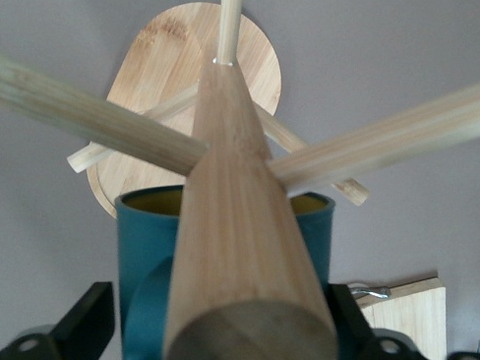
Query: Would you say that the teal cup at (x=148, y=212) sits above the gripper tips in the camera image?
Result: Yes.
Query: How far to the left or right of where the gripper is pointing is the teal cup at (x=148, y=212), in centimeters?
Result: 1.7 centimeters to the left to line up with the teal cup at (x=148, y=212).
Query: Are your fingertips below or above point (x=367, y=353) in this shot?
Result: The fingertips appear above point (x=367, y=353) in the shot.
